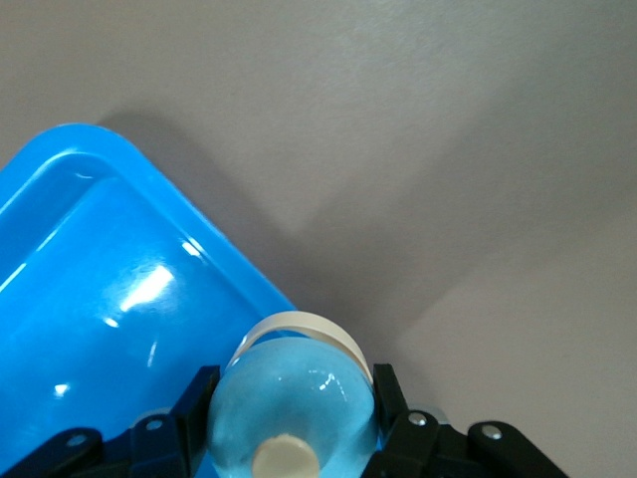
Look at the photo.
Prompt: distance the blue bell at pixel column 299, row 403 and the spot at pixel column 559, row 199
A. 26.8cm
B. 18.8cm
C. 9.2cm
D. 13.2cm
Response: B

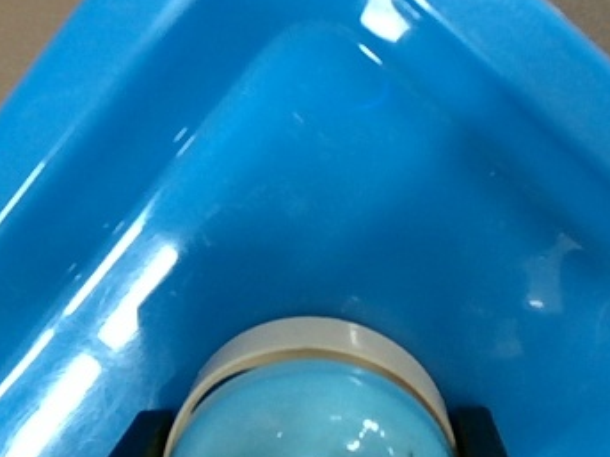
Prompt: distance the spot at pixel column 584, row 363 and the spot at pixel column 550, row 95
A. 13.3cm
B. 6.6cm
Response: B

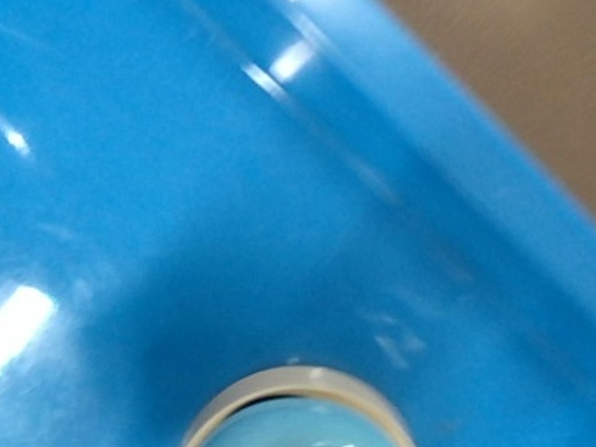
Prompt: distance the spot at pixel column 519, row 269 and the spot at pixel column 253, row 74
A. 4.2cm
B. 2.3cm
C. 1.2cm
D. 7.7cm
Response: D

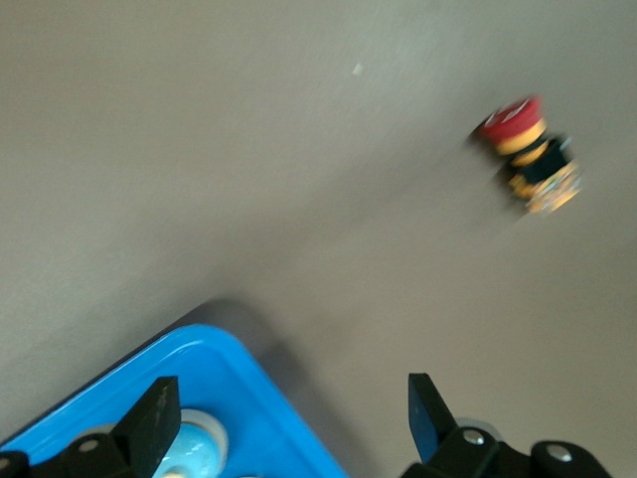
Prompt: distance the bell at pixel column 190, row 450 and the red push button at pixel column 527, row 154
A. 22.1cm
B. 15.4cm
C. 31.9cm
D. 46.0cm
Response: C

